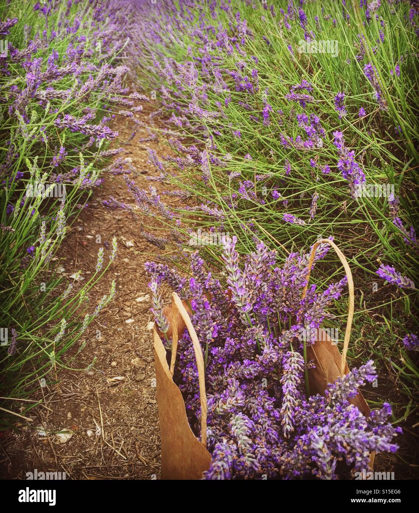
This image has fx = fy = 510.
What would you say the width of the lavender flower at pixel (x=349, y=165) is, in inches?

0.9 inches

What's the actual width across the cut lavender bunch at pixel (x=270, y=374)?
A. 10.5 inches B. 16.2 inches

A. 10.5 inches

How much length does the lavender flower at pixel (x=349, y=165) have?
A. 3.1 inches B. 2.1 inches

A. 3.1 inches

